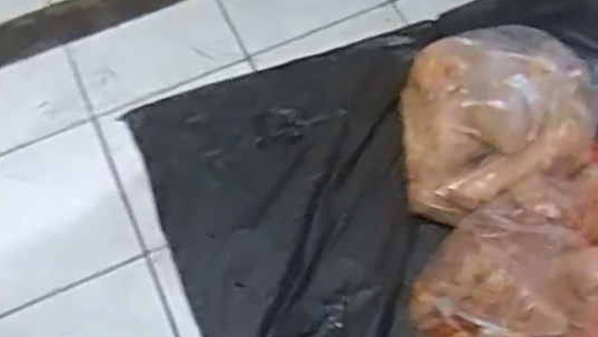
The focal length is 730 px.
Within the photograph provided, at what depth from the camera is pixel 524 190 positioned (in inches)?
40.39

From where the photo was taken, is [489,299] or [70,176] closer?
[489,299]

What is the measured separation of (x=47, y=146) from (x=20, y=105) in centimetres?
9.6

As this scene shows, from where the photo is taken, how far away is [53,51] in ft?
4.582

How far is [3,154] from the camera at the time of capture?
51.87 inches

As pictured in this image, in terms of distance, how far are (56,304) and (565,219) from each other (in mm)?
774

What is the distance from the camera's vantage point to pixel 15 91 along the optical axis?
1.366 metres

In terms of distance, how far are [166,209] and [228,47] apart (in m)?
0.330

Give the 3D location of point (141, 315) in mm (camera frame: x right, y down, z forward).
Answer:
(-239, 226, 1139)

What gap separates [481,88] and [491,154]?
0.327 ft

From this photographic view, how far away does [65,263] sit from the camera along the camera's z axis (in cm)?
119.5

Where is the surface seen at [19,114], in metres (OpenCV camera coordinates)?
(-0.482, -0.092, 1.340)

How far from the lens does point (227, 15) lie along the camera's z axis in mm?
1411

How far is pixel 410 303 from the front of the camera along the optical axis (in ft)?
3.423

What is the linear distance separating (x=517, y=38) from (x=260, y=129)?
17.82 inches

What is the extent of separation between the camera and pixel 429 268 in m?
1.022

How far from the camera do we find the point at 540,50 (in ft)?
3.639

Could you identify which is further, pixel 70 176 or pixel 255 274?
pixel 70 176

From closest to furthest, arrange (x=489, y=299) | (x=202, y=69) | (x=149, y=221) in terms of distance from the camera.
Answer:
(x=489, y=299) → (x=149, y=221) → (x=202, y=69)

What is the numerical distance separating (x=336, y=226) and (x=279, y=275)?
0.386ft

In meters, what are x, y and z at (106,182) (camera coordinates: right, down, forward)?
(-0.319, 0.026, 1.264)

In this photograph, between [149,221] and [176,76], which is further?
[176,76]

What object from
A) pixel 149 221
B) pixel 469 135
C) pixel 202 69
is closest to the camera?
pixel 469 135
